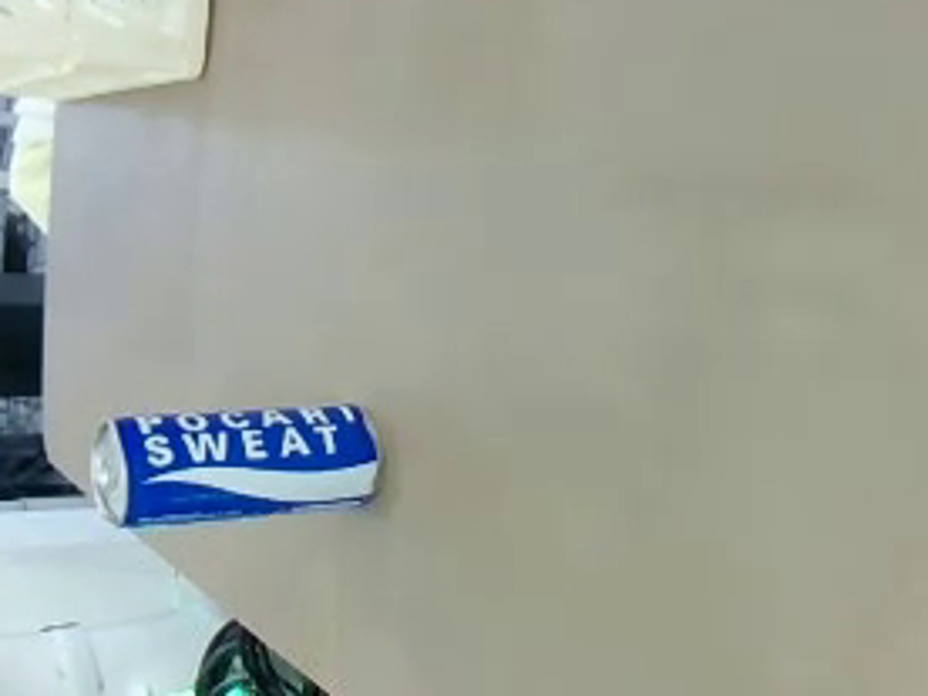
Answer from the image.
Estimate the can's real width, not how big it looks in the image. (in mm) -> Around 46 millimetres, I'd say.
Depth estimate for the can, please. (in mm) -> Around 524 millimetres.
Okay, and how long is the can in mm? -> I make the can about 126 millimetres.
